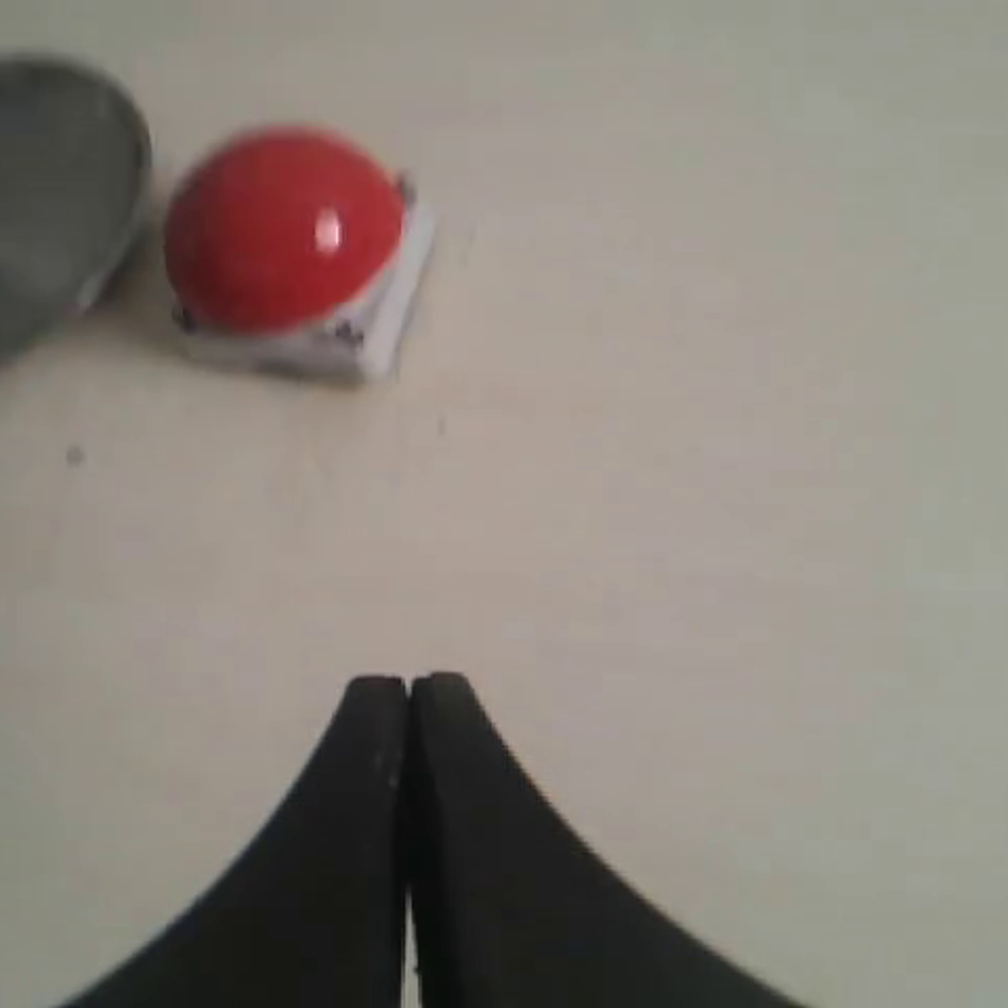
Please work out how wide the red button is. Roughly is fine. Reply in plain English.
Side to side, the width of the red button is about 8 centimetres.
